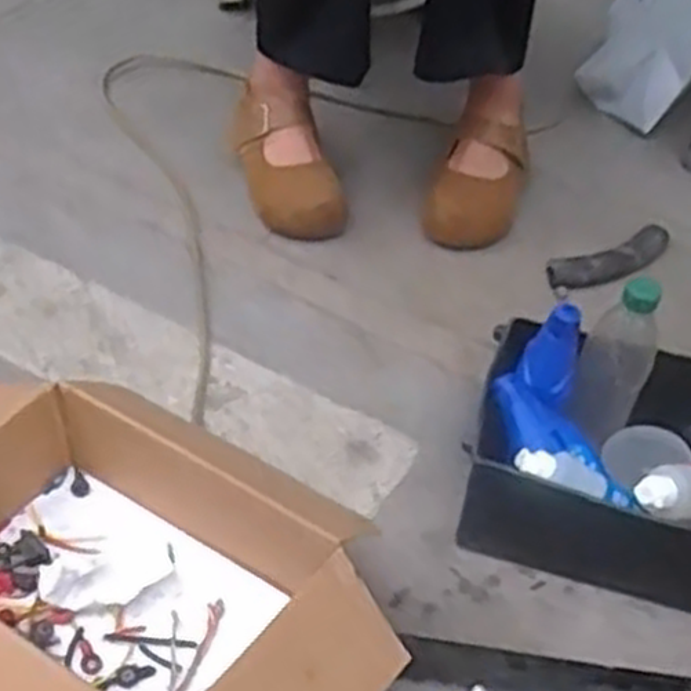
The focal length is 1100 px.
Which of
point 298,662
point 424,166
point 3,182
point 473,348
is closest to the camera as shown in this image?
point 298,662

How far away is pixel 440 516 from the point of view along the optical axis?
1066mm

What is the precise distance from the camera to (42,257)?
131.1cm

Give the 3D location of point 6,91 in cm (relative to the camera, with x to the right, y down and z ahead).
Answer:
(-50.4, -37.3, 164.7)

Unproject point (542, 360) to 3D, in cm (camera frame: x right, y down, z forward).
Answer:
(18.3, 1.6, 103.3)

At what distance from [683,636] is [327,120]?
33.66 inches

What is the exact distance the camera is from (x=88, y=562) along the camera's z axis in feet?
3.14

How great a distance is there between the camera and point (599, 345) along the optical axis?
103.2cm

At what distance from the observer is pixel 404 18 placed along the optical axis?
5.344ft

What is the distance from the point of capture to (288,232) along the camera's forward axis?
137.1cm

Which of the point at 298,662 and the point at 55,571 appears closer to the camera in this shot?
the point at 298,662

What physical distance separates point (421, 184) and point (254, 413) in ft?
1.60

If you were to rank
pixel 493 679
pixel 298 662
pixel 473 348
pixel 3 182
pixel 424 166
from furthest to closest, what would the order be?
pixel 424 166
pixel 3 182
pixel 473 348
pixel 493 679
pixel 298 662

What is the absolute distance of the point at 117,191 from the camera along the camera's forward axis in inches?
53.42

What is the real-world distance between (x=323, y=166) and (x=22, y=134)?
0.52 m

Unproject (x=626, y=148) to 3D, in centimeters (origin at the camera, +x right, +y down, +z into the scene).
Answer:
(38.7, -26.9, 156.0)

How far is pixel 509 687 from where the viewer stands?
35.47 inches

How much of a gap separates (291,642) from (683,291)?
72.1 centimetres

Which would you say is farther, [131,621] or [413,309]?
[413,309]

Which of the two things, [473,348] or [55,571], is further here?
[473,348]

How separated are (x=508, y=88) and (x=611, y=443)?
0.52m

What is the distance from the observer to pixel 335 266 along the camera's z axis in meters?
1.33

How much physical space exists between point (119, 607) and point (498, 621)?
340mm
